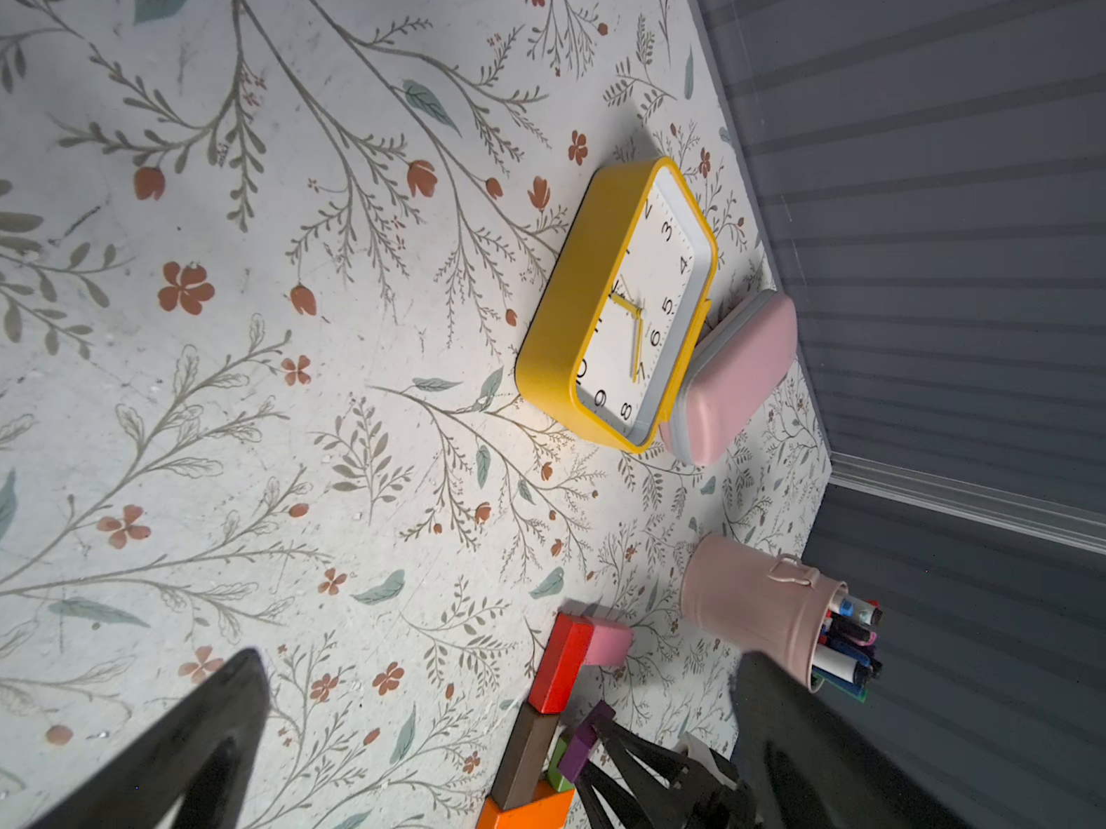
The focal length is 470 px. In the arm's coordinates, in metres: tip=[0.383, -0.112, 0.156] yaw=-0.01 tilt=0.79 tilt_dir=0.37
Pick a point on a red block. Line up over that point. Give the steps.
Red block: at (572, 631)
Going straight down, the gripper lands at: (277, 488)
Offset right in the image ~ 0.173 m
Offset up in the image ~ -0.137 m
Image right, in the arm's axes = (cos(yaw), sin(yaw)) = (cos(-0.01), sin(-0.01)) = (1.000, -0.010)
Image up, in the arm's axes = (-sin(yaw), cos(yaw)) = (0.010, 1.000)
Move = offset right * image right + offset up * image up = 0.173 * (1.000, -0.010) + (-0.137) * (0.010, 1.000) = (0.172, -0.139) m
Goal = tip + move = (0.383, -0.112) + (0.172, -0.139) = (0.555, -0.251) m
Length of the move = sqrt(0.172**2 + (-0.139)**2) = 0.221 m
Already lined up (within 0.02 m)? 0.221 >= 0.02, so no
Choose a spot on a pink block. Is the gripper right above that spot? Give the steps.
Pink block: at (610, 646)
Going straight down, the gripper lands at: (277, 488)
Offset right in the image ~ 0.216 m
Offset up in the image ~ -0.169 m
Image right, in the arm's axes = (cos(yaw), sin(yaw)) = (cos(-0.01), sin(-0.01)) = (1.000, -0.010)
Image up, in the arm's axes = (-sin(yaw), cos(yaw)) = (0.010, 1.000)
Move = offset right * image right + offset up * image up = 0.216 * (1.000, -0.010) + (-0.169) * (0.010, 1.000) = (0.214, -0.171) m
Goal = tip + move = (0.383, -0.112) + (0.214, -0.171) = (0.597, -0.283) m
Length of the move = sqrt(0.214**2 + (-0.171)**2) = 0.274 m
Lined up (within 0.02 m)? 0.274 >= 0.02, so no
